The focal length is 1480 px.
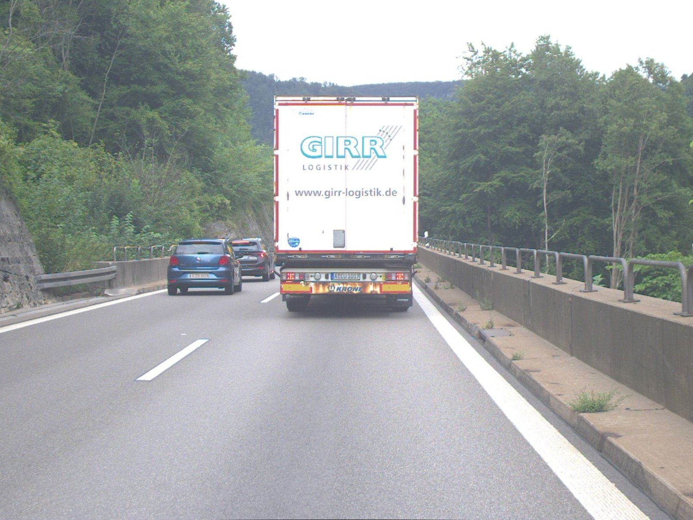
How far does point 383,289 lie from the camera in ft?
84.3

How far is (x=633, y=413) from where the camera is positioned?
11.7 metres

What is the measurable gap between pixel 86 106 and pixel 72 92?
563 centimetres

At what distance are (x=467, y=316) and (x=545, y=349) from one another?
26.5 ft

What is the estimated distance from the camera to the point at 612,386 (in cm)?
1371

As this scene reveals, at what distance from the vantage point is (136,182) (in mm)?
68301

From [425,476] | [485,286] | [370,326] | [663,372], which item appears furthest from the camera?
[485,286]

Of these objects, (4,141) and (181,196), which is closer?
(4,141)

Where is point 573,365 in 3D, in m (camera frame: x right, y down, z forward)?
(2.43, 1.12, 15.88)

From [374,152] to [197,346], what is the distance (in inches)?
263

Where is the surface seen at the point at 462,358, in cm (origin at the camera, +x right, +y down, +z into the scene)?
(144, 122, 1846)

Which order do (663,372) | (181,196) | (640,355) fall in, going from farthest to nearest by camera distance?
1. (181,196)
2. (640,355)
3. (663,372)

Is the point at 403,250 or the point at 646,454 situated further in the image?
the point at 403,250

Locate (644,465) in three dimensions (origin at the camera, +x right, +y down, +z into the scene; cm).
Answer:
(186, 127, 930)

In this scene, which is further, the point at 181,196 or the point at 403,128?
the point at 181,196

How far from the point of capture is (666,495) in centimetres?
864

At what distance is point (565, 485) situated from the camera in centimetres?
918

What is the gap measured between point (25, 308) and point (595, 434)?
19.9 meters

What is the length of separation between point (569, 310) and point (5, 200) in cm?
1629

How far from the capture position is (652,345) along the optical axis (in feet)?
41.2

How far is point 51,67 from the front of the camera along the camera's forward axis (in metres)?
71.5

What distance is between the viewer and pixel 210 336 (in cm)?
2186

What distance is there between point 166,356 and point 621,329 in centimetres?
653
